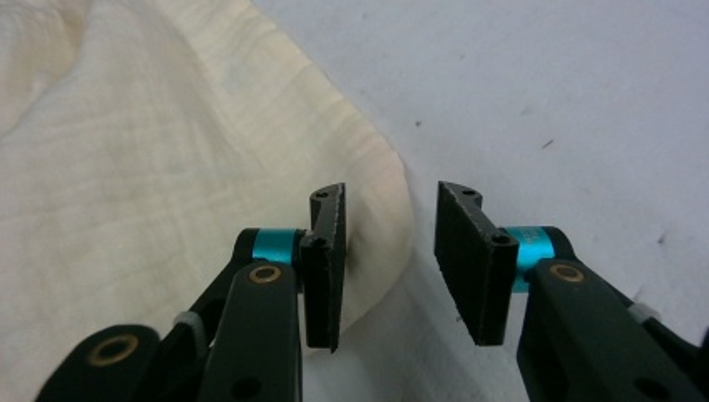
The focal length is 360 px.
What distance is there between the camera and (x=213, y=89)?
153 mm

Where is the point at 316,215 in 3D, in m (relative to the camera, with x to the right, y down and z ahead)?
(-0.009, 0.004, 0.088)

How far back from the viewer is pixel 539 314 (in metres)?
0.064

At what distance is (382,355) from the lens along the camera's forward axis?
0.337ft

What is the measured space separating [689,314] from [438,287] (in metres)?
0.064

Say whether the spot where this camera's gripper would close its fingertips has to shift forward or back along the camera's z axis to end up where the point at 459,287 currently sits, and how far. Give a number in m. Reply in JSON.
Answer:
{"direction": "back", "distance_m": 0.030}

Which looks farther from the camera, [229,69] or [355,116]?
[229,69]

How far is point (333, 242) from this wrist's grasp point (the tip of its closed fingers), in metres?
0.044

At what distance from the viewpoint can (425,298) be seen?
10.7 cm

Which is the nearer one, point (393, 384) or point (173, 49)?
point (393, 384)

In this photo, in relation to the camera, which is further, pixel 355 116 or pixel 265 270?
pixel 355 116

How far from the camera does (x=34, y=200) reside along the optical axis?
0.441 ft

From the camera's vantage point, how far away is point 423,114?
13.3 centimetres

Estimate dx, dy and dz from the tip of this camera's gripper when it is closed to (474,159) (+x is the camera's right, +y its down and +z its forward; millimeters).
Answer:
(32, -20, 10)

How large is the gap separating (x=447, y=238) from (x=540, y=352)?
3.2cm

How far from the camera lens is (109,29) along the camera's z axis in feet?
0.560

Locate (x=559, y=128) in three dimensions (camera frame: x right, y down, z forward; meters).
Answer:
(0.069, -0.024, 0.122)

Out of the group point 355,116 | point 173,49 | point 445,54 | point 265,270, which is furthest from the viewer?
point 173,49

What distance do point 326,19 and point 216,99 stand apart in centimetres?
6.1

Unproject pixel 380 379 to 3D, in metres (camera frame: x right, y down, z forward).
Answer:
(0.007, 0.050, 0.101)

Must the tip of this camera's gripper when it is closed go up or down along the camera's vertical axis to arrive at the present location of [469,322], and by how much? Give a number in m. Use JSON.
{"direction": "down", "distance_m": 0.020}

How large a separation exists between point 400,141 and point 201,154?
0.072 meters

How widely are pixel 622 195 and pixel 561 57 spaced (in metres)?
0.056

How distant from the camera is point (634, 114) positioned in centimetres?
11.9

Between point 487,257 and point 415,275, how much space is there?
0.139 feet

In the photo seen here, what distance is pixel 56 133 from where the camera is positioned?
14.8cm

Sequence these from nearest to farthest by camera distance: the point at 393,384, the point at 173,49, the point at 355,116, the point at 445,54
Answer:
the point at 393,384, the point at 355,116, the point at 445,54, the point at 173,49
